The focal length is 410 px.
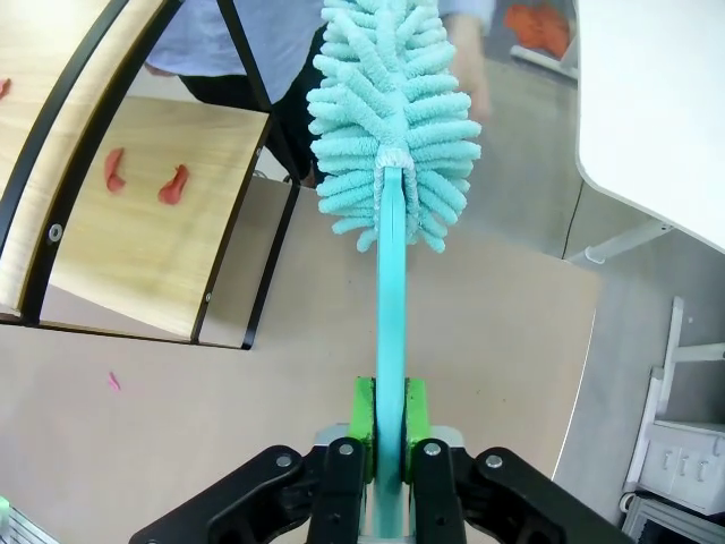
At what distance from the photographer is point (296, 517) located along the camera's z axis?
9.8 cm

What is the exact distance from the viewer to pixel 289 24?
0.406 meters

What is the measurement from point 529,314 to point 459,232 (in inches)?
5.10

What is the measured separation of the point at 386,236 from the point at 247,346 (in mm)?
353

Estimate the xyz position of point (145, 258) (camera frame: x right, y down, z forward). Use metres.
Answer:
(-0.177, -0.019, 0.306)

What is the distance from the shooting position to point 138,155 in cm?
32.2

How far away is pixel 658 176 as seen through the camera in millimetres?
505

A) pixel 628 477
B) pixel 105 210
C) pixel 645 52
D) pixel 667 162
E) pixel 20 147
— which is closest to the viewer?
pixel 20 147

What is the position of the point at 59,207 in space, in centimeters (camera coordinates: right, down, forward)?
(-11.9, -2.9, 13.0)

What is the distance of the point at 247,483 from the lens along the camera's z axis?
0.296ft

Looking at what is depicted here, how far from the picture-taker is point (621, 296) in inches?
53.60

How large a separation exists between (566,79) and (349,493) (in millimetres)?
1967

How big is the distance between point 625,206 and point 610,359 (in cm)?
63.3

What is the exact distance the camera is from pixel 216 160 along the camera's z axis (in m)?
0.320

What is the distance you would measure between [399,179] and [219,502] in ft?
0.377

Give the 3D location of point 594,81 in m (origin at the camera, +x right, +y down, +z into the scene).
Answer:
(0.379, -0.325, 0.531)

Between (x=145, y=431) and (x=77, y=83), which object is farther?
(x=145, y=431)

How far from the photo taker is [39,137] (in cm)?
11.1

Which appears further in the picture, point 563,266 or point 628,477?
point 628,477

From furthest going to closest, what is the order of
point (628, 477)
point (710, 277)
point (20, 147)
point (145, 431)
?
point (710, 277)
point (628, 477)
point (145, 431)
point (20, 147)

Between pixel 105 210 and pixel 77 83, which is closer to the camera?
pixel 77 83

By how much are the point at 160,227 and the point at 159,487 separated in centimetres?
33.5

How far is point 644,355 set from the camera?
4.327ft
